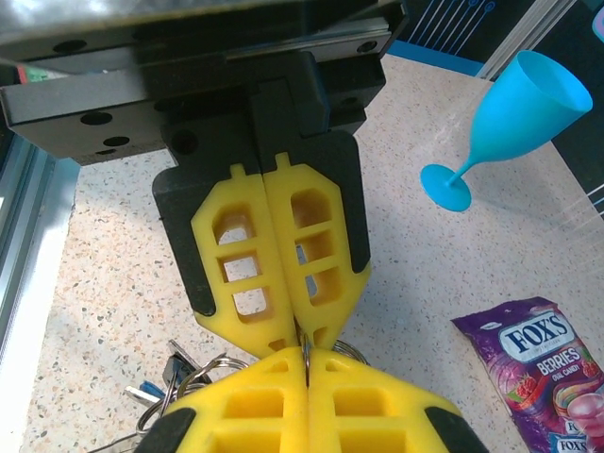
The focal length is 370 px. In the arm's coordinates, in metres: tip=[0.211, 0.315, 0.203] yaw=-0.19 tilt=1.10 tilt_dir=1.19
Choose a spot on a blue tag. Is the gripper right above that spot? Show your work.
Blue tag: pixel (146, 390)
Where the gripper would land: (206, 440)
Offset right in the image: about -0.043 m
Offset up in the image: about 0.028 m
Image right, in the arm's axes = (cos(yaw), sin(yaw)) = (cos(-0.19), sin(-0.19)) = (0.982, -0.189)
Image up, in the arm's axes = (-sin(yaw), cos(yaw)) = (0.189, 0.982)
Move = offset right * image right + offset up * image up = -0.043 * (0.982, -0.189) + 0.028 * (0.189, 0.982) = (-0.037, 0.036) m
New position = tip + move = (0.211, 0.315) + (-0.037, 0.036) = (0.174, 0.351) m
Length of the move = sqrt((-0.037)^2 + 0.036^2) = 0.052 m
Lined up (within 0.02 m)? 0.052 >= 0.02, so no
